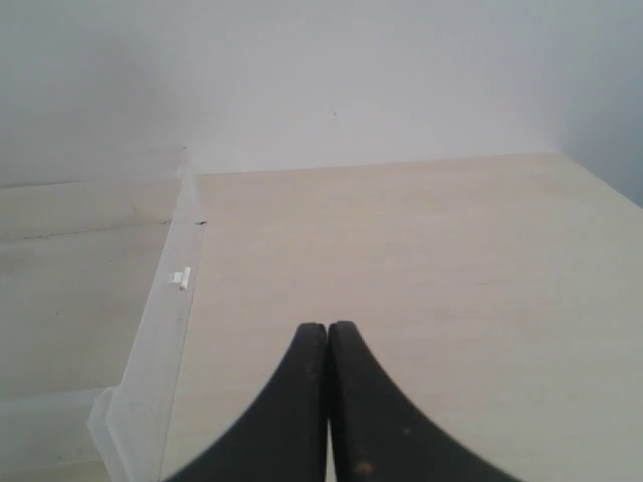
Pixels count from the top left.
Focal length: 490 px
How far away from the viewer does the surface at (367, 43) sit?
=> 24.7 inches.
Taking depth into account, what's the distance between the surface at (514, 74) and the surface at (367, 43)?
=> 8.1 inches.
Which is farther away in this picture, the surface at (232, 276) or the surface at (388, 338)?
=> The surface at (232, 276).
